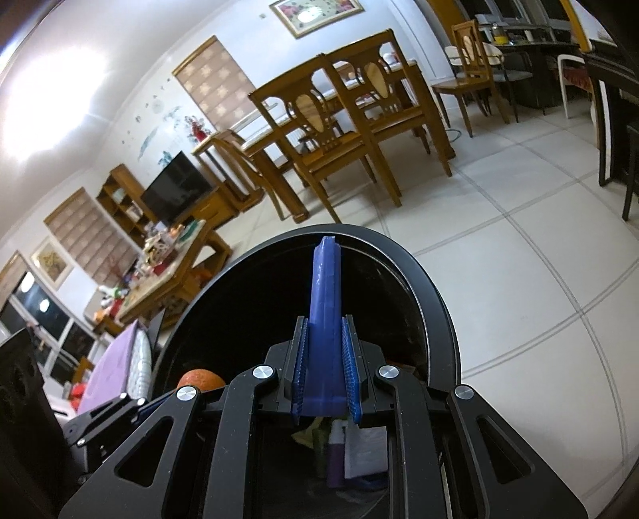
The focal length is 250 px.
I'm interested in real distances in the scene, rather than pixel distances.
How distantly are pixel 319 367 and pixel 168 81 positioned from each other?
13.631ft

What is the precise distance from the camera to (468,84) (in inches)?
55.36

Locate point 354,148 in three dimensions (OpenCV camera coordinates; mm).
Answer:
(188, -669, 1277)

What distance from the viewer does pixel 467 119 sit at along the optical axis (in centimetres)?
157.1

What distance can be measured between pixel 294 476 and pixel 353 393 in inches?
12.52

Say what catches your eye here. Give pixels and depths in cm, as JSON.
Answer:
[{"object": "bin", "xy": [435, 302], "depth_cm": 12.4}, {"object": "low bench", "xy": [167, 272], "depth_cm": 167.0}]

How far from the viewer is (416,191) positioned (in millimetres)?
1515

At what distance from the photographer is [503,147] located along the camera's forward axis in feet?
4.391

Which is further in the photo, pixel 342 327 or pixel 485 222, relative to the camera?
pixel 485 222

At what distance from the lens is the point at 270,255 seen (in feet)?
0.818

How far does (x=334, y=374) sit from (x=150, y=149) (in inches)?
174.28

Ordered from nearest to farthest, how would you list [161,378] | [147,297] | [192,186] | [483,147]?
1. [161,378]
2. [483,147]
3. [147,297]
4. [192,186]

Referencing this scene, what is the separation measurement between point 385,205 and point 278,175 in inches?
33.58

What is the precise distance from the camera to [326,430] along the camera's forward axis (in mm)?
322

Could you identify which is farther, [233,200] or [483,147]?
[233,200]

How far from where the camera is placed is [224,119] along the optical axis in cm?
286.2

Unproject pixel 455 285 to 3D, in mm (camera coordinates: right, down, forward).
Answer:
(559, 76, 922)

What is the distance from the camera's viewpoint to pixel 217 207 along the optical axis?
3153 millimetres
